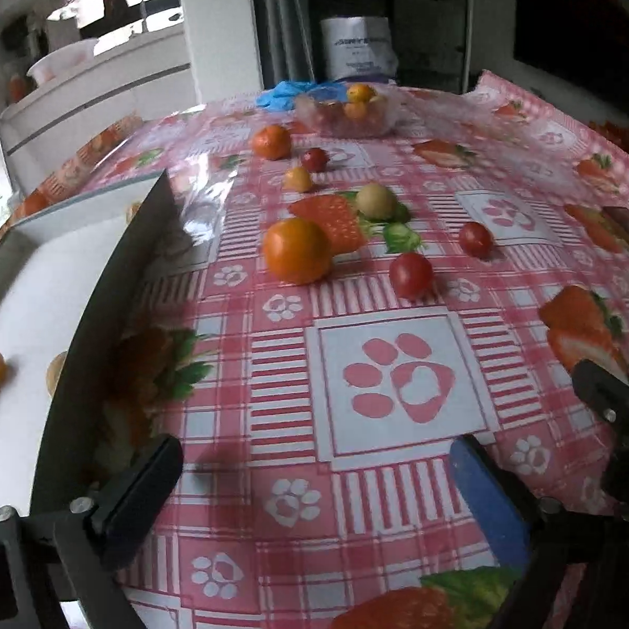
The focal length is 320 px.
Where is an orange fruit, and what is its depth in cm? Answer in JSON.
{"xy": [296, 246], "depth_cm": 15.0}
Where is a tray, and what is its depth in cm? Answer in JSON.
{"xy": [57, 284], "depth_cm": 19.4}
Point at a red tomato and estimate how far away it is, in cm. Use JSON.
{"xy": [412, 274], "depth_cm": 14.9}
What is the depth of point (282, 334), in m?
0.15
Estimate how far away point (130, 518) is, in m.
0.07
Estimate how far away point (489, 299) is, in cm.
16.1
